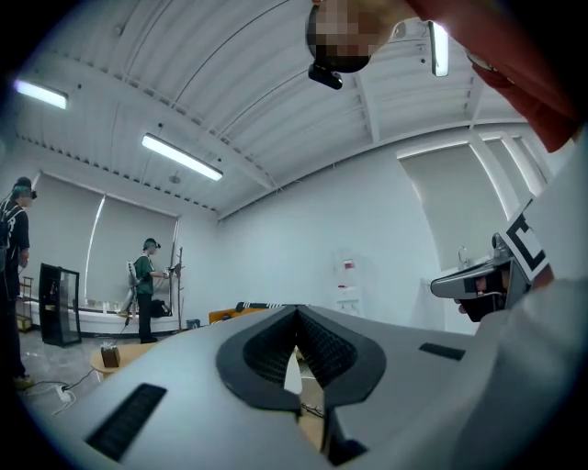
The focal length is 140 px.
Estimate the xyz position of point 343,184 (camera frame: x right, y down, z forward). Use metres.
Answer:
(0.756, -0.788, 2.002)

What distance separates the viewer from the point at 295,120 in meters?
1.535

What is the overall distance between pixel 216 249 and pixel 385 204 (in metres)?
3.763

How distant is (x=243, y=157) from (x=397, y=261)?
2.629 metres

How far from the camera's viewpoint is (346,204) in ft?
6.293

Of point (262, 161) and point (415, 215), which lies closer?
point (415, 215)

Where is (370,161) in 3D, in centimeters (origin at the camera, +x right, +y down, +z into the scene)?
(118.1, -114.4, 183.6)

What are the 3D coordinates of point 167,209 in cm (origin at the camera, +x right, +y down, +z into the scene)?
(-277.5, -56.1, 241.6)

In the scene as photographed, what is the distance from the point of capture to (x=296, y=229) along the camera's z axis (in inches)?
89.16

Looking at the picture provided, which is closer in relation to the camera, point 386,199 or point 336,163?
point 386,199

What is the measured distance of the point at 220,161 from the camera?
199.0 cm

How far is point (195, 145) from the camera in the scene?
159.1 centimetres

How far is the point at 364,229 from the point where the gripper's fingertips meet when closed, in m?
1.874

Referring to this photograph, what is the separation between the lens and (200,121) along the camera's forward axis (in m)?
1.277

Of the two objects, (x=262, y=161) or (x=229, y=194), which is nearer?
(x=262, y=161)

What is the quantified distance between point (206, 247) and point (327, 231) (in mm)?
2877

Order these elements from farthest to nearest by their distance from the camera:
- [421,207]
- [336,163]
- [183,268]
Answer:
[183,268], [336,163], [421,207]

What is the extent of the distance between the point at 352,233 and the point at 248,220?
6.939 ft

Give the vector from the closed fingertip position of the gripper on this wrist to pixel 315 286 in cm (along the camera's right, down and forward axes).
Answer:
(30.0, 68.5, 178.9)

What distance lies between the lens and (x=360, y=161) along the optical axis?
191.9cm

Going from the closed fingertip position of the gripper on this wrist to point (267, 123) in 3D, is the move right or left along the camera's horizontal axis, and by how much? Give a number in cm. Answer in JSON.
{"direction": "left", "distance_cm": 35.3}

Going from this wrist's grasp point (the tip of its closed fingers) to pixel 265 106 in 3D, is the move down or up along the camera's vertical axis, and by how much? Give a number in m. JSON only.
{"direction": "up", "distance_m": 1.612}

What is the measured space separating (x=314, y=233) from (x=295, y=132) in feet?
4.952

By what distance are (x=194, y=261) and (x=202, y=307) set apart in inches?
42.25

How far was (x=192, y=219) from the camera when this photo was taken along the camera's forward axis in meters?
2.891

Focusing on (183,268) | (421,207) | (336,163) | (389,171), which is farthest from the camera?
(183,268)

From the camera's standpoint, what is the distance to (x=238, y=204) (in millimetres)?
2997
